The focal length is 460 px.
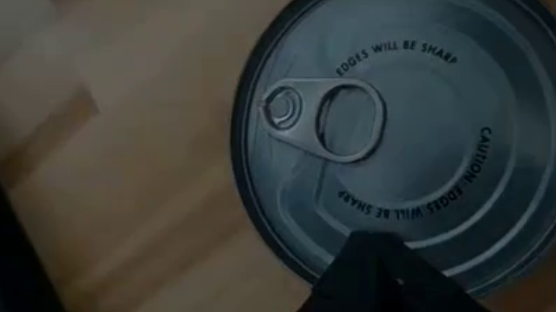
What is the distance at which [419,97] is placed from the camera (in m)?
0.106

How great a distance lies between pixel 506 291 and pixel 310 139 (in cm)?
6.6

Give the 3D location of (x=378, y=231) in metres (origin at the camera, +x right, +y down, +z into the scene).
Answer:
(0.024, 0.018, 0.105)

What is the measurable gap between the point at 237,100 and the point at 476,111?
6.1 centimetres

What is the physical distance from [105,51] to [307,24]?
8.2 cm

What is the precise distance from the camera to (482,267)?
3.79 inches

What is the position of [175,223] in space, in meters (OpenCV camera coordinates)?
(-0.033, 0.022, 0.152)

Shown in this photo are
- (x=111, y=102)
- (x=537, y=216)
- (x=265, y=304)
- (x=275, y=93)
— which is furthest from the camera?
(x=111, y=102)

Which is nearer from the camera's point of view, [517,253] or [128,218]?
[517,253]

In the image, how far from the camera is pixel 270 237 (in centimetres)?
11.6

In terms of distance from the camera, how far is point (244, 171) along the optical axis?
0.120 m

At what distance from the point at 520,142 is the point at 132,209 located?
0.121 m

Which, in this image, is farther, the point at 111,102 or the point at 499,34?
the point at 111,102

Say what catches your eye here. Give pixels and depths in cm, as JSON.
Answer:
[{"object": "red-labelled tin", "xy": [413, 130], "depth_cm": 10.6}]

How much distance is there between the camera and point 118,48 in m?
0.164

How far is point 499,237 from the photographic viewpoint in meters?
0.097

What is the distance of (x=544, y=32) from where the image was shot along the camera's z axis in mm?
96

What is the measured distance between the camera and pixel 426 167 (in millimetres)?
104
